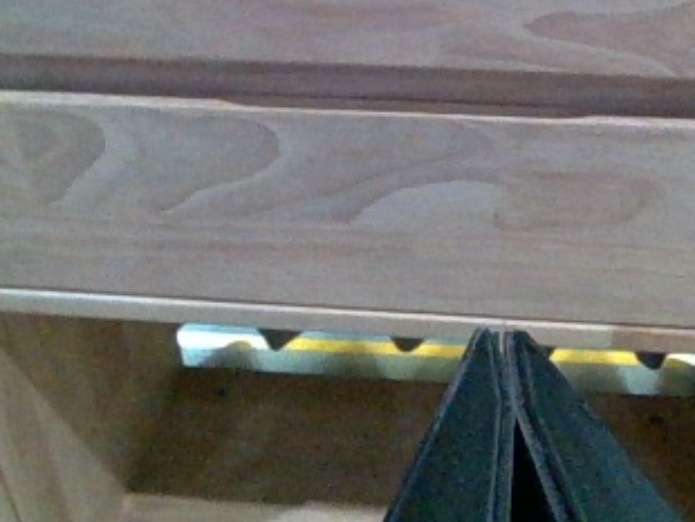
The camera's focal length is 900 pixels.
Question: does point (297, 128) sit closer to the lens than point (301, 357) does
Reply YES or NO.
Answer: YES.

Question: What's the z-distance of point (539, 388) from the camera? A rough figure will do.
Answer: 3 in or so.

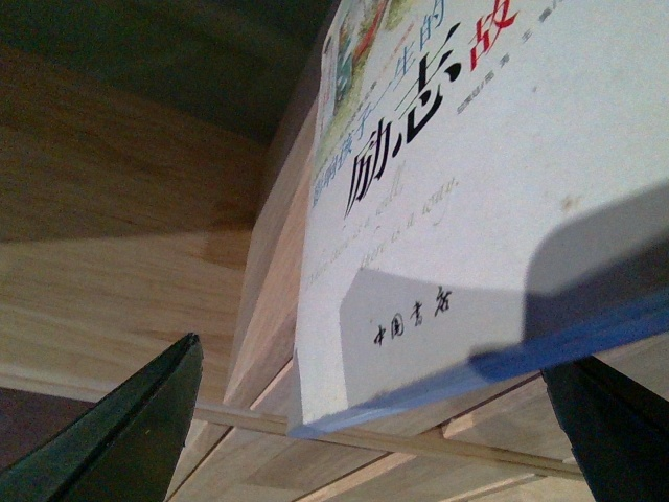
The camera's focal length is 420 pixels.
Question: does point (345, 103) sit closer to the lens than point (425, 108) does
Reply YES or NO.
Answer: NO.

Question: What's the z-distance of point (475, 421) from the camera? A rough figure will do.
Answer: 12 in or so.

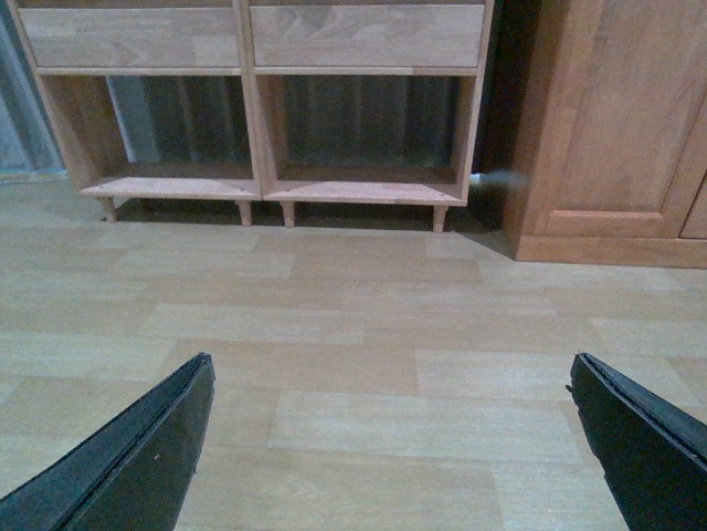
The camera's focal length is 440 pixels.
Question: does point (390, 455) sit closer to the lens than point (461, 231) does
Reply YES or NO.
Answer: YES.

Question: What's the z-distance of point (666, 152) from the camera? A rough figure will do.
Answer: 42 in or so.

